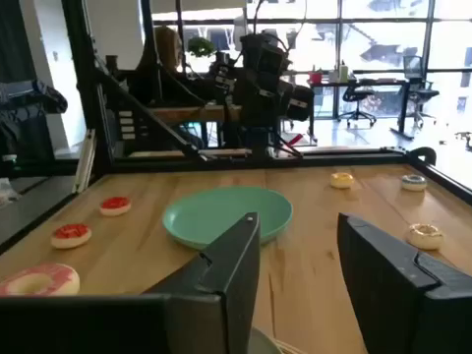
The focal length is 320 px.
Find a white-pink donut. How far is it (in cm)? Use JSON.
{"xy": [47, 279], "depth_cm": 34.1}
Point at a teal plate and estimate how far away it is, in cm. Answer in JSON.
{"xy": [205, 212], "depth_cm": 53.2}
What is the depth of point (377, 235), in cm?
8.8
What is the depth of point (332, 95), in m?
4.618
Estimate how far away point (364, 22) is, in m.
4.296
